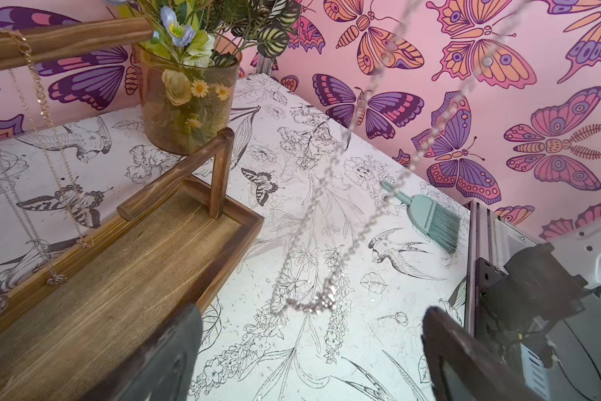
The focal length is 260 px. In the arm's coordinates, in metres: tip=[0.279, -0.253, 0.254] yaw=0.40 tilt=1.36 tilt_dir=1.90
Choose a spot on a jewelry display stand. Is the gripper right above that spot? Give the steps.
Jewelry display stand: pixel (163, 257)
Spot straight below the gripper: below the picture
Error right in the picture ≈ -0.129 m
Error up in the picture ≈ 0.151 m
Picture right, in the arm's axes = (cos(yaw), sin(yaw)) = (cos(0.40), sin(0.40)) = (0.921, 0.389)
Picture up, in the arm's axes = (-sin(yaw), cos(yaw)) = (-0.389, 0.921)
Move = error right × picture right + error up × picture up = -0.129 × (0.921, 0.389) + 0.151 × (-0.389, 0.921) = (-0.178, 0.089) m
Target = tip + move = (0.279, -0.253) + (-0.178, 0.089) = (0.101, -0.164) m
Length of the move = √((-0.178)² + 0.089²) = 0.199 m
Lined up (within 0.02 m)? 0.199 ≥ 0.02, so no
